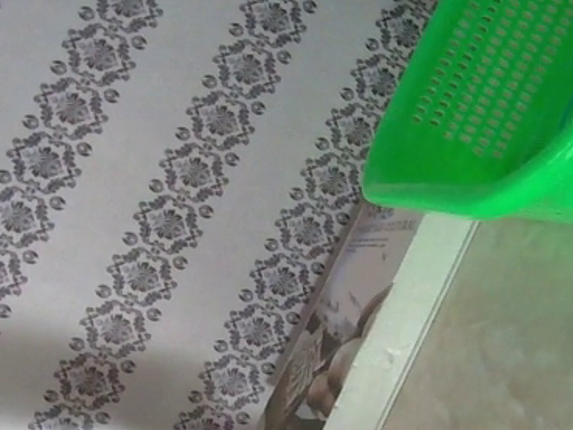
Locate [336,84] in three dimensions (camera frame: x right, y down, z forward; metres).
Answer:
(0.052, -0.137, 0.664)

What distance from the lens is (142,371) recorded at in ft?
2.027

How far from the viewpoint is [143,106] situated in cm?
62.5

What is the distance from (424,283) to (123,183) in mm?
330

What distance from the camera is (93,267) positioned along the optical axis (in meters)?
0.612

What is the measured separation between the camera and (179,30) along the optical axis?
633 millimetres

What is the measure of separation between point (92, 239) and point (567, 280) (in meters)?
0.451

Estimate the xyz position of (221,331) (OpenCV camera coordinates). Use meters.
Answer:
(-0.069, 0.123, 0.634)

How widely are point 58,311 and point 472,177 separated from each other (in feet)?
1.369

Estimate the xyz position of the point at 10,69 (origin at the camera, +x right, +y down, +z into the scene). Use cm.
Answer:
(-26.7, -14.0, 60.1)

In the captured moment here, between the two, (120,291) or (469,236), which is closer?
(469,236)

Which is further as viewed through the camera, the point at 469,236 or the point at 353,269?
the point at 353,269

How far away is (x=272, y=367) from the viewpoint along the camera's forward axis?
64.3 cm

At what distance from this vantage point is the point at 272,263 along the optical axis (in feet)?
2.122

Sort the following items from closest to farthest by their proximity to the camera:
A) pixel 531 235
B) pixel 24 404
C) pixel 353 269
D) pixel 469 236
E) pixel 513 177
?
1. pixel 513 177
2. pixel 531 235
3. pixel 469 236
4. pixel 353 269
5. pixel 24 404

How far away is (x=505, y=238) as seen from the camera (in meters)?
0.402

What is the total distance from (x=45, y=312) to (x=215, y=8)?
35.1 centimetres

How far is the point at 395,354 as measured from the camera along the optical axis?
1.417 ft

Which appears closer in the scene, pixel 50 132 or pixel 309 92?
pixel 50 132

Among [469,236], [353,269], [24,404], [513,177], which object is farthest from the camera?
[24,404]

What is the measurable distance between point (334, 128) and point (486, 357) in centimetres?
36.2

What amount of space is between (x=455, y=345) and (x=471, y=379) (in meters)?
0.039

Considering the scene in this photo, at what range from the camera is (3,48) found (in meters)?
0.601
